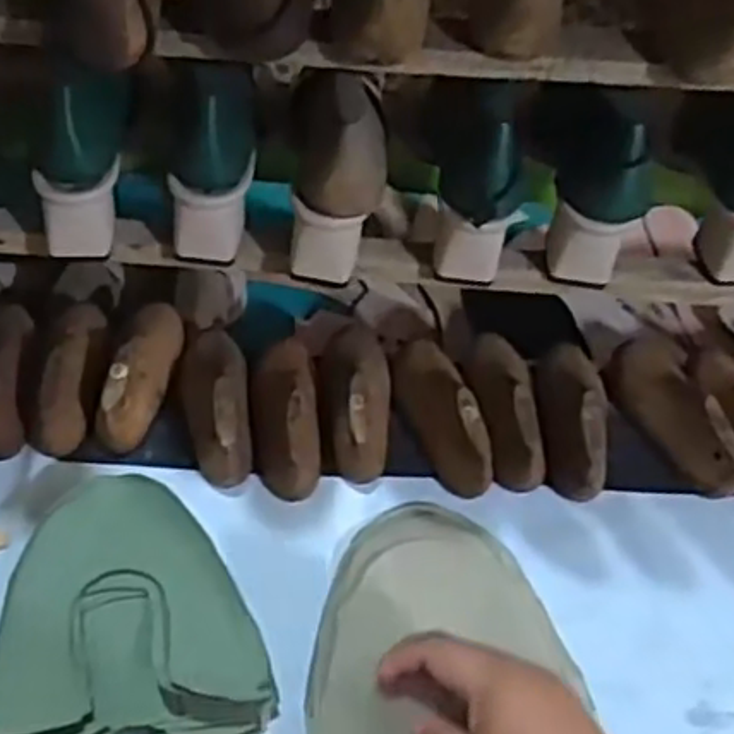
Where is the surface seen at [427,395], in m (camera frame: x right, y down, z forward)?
(0.044, 0.020, 0.732)

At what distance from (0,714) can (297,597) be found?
19.7 centimetres

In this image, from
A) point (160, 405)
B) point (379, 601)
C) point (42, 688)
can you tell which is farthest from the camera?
point (160, 405)

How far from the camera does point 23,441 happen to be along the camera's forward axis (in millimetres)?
718

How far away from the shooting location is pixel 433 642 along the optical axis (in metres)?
0.535

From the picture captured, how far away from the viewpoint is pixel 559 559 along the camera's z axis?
0.713 metres

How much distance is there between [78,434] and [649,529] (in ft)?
1.390

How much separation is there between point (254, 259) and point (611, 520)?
1.057 ft

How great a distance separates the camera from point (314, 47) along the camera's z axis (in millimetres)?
564

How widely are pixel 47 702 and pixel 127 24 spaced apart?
399 mm

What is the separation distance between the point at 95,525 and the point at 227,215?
0.760 feet

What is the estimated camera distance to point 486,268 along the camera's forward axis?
0.714 meters

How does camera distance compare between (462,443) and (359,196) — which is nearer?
(359,196)

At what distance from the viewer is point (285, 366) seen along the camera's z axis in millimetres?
753

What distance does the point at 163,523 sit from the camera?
663 millimetres

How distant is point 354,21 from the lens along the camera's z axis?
54.4 centimetres

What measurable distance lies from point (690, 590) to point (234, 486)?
0.327 meters

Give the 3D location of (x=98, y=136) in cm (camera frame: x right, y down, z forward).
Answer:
(-18.7, -16.0, 66.9)

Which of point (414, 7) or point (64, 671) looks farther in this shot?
point (64, 671)

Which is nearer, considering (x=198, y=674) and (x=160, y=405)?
(x=198, y=674)

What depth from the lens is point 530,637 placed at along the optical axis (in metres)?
0.653

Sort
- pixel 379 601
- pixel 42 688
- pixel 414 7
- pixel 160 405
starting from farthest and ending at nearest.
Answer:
pixel 160 405 > pixel 379 601 > pixel 42 688 > pixel 414 7

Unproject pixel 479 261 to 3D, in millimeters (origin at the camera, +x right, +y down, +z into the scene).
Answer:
(80, -76, 712)
